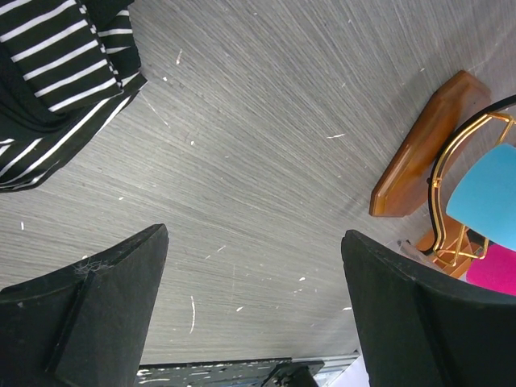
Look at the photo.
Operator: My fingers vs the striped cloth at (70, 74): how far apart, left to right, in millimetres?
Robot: Left 98 mm
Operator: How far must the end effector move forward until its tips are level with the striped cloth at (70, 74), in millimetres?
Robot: 73 mm
